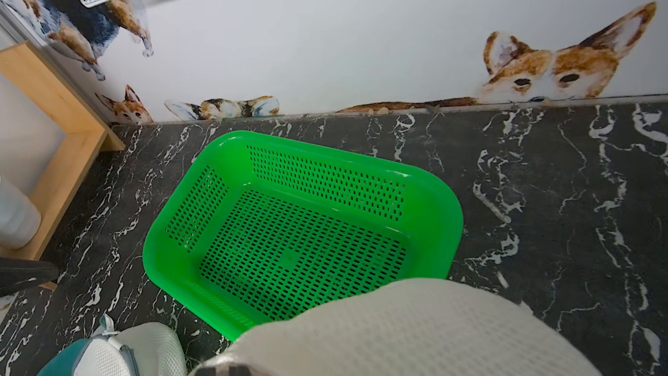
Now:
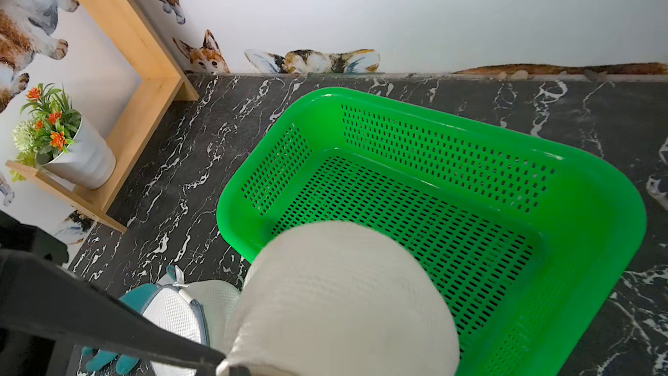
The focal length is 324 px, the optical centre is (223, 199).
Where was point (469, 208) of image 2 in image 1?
[357, 223]
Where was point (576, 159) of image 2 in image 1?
[415, 175]
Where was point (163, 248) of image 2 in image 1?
[96, 299]
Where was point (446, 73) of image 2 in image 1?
[331, 112]
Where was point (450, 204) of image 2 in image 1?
[342, 221]
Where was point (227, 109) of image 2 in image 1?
[152, 156]
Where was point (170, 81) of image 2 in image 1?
[94, 134]
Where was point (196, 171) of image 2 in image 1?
[125, 217]
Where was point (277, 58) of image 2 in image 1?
[194, 107]
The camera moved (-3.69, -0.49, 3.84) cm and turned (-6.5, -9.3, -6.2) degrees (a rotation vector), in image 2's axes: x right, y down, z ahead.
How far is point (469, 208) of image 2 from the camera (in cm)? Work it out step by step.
Same point in image 1: (357, 223)
Lens distortion: small
Corrected for the turn = (357, 223) rotated by (6.5, 9.3, 6.2) degrees = (421, 205)
Parallax in x = 421 - 469 = -48 px
Pixels from centre = 421 - 223 = 198 px
Depth = (focal length * move right - pixels from centre * move ahead) / parallax = (324 * (-3.69) - 198 * 3.84) / (-48) = (-1195.56 - 760.32) / (-48) = -1955.88 / (-48) = 40.7 cm
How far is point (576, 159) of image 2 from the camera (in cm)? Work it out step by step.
Same point in image 1: (415, 175)
Lens distortion: small
Corrected for the turn = (415, 175) rotated by (6.5, 9.3, 6.2) degrees = (501, 159)
Parallax in x = 501 - 576 = -75 px
Pixels from centre = 501 - 223 = 278 px
Depth = (focal length * move right - pixels from centre * move ahead) / parallax = (324 * (-3.69) - 278 * 3.84) / (-75) = (-1195.56 - 1067.52) / (-75) = -2263.08 / (-75) = 30.2 cm
